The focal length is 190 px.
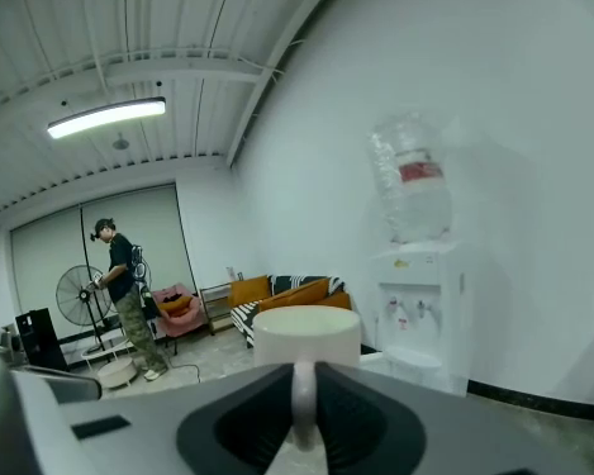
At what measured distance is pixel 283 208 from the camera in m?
2.055

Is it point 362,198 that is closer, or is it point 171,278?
point 362,198

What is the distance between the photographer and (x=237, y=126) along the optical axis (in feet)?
8.710

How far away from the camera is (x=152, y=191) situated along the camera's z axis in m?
2.874

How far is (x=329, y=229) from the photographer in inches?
56.90

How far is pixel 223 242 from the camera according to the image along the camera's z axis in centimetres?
304.9

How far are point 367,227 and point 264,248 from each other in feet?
6.080

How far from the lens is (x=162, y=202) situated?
2.926m

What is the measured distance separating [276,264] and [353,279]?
1321mm

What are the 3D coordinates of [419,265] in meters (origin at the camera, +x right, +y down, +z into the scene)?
(0.374, 0.075, 0.516)

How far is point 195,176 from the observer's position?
3.076 meters

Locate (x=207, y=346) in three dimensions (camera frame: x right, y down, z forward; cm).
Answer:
(-116.1, 134.0, 204.4)

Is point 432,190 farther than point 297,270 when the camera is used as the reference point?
No

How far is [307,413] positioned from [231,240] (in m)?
3.215

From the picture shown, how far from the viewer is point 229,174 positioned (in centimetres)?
334.5

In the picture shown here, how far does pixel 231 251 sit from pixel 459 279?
3.034m

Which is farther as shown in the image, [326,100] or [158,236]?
[158,236]

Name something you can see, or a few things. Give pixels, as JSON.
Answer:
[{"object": "water dispenser", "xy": [418, 308]}]
